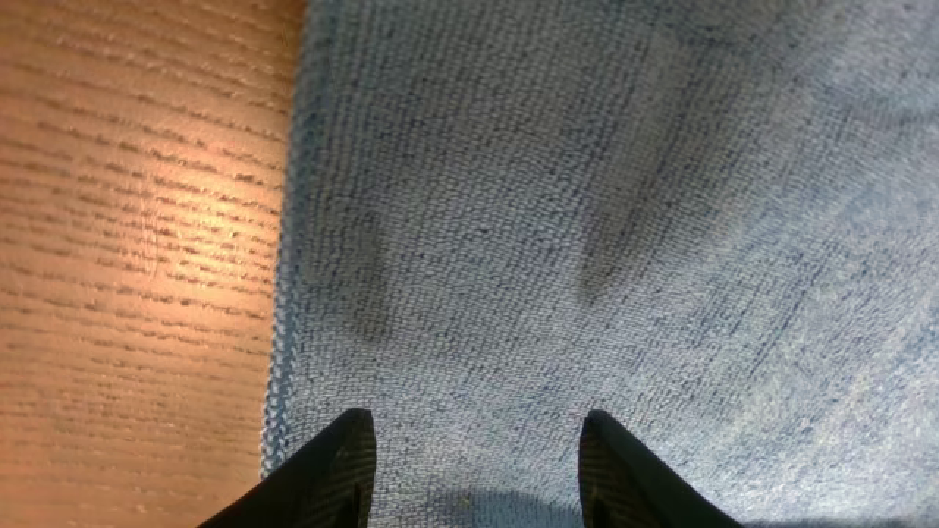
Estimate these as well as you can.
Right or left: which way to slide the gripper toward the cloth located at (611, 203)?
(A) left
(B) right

B

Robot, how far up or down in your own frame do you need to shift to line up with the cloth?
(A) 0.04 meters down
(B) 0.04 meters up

B

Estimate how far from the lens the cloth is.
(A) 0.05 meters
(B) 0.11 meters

B

